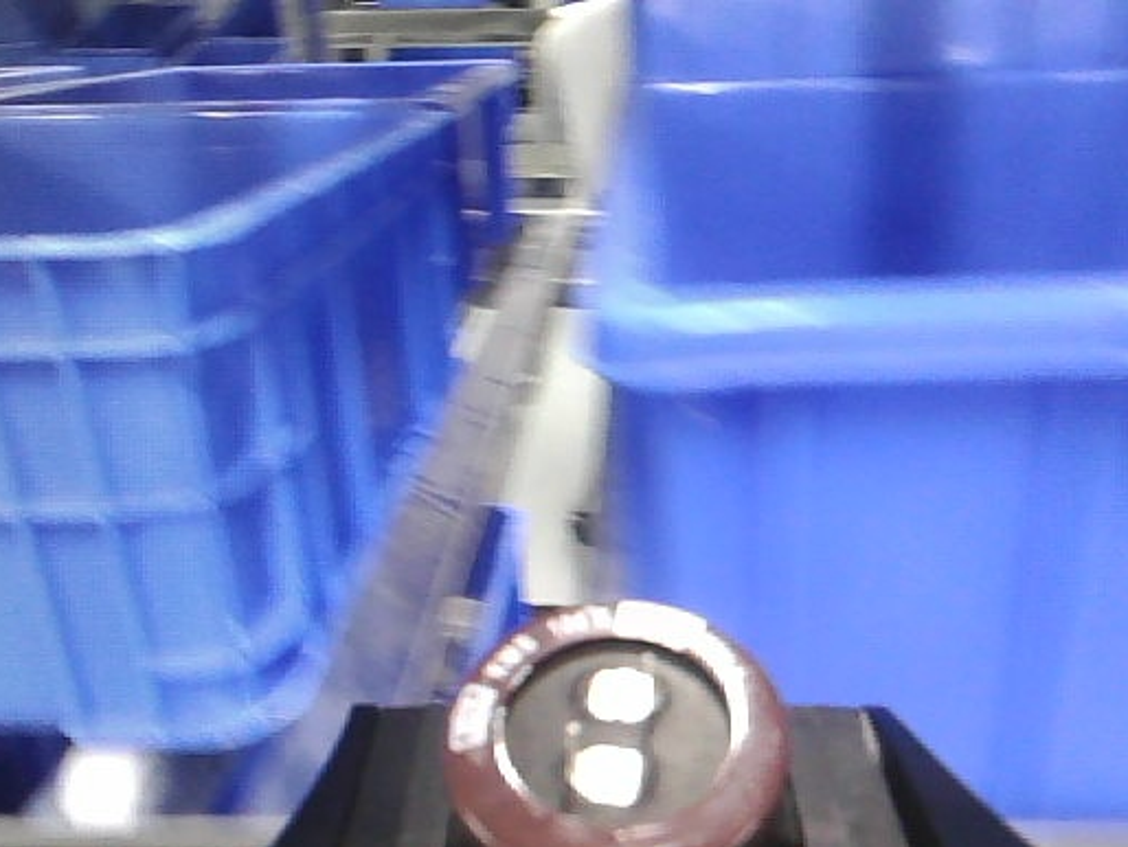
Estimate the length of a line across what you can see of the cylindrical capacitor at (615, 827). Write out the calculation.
True span ~ 2.4 cm
Edge pixels: (464, 827), (771, 827)
Span in pixels = 771 - 464 = 307 px
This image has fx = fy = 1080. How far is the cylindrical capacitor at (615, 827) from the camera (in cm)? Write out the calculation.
Distance from the camera = focal length * true span / span in pixels = 1080 * 2.4 / 307 = 8.4 cm
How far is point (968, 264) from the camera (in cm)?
66.1
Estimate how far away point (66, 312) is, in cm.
29.5
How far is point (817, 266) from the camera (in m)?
0.666
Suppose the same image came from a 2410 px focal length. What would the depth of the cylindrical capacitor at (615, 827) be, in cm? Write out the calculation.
Distance from the camera = focal length * true span / span in pixels = 2410 * 2.4 / 307 = 18.8 cm
